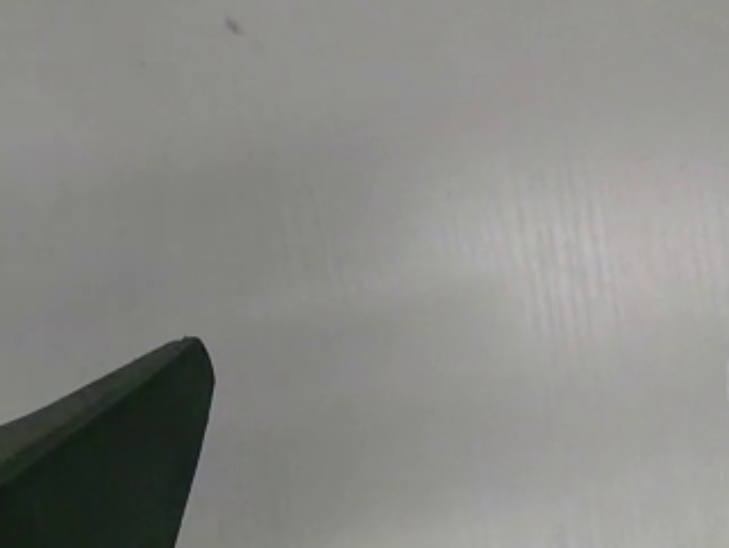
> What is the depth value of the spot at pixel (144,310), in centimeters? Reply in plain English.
Estimated at 31cm.
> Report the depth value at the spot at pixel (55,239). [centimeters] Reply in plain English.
Maybe 31cm.
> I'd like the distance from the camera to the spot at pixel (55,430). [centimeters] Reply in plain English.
Roughly 10cm.
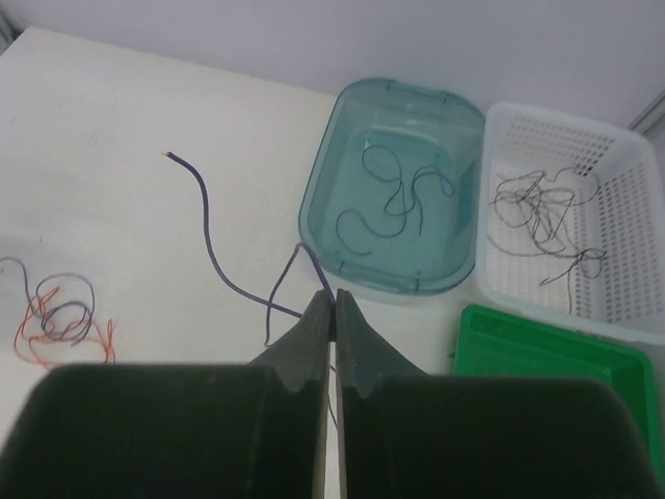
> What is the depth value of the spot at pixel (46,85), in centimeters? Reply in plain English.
Estimated at 75cm.
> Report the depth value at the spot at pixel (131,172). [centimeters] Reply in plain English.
Maybe 68cm.
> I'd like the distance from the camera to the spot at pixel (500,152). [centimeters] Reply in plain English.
Roughly 71cm.
